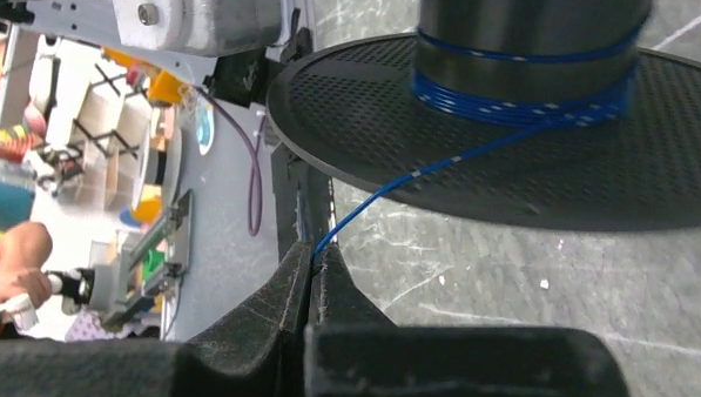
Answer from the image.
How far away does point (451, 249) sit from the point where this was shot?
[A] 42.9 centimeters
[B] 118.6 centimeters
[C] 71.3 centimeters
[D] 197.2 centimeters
[A] 42.9 centimeters
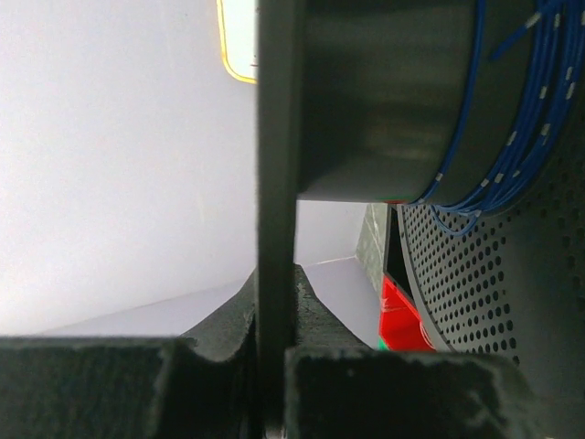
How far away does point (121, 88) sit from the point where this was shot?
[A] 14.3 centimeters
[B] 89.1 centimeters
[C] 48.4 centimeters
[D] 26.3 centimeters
[C] 48.4 centimeters
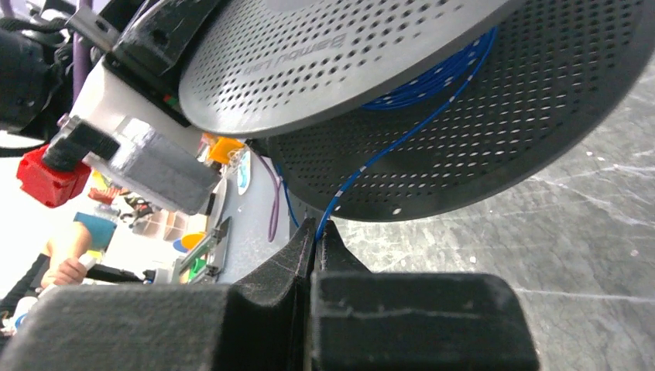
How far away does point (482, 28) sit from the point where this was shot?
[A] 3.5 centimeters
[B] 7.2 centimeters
[B] 7.2 centimeters
